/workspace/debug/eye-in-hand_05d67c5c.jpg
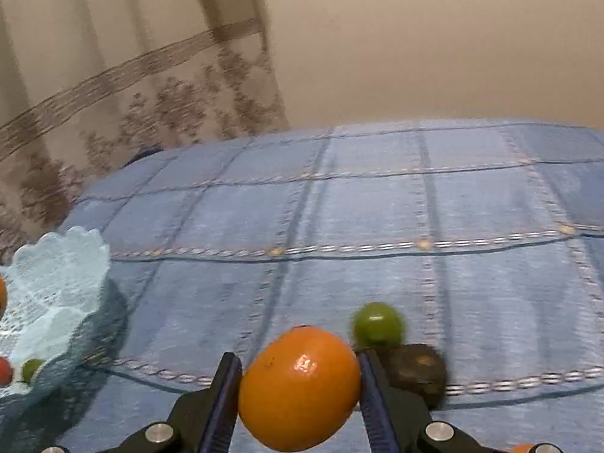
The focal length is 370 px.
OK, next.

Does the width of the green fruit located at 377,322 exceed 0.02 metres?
yes
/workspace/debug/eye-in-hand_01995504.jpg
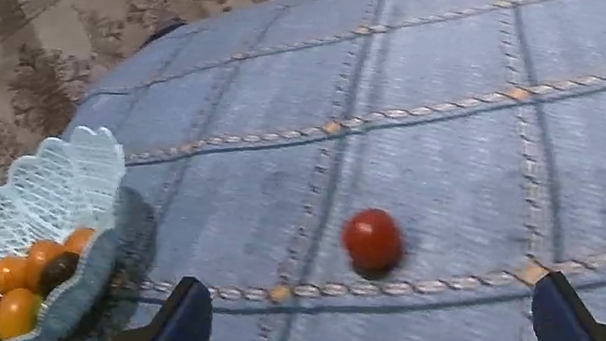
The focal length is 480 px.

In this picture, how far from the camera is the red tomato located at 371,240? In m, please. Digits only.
0.225
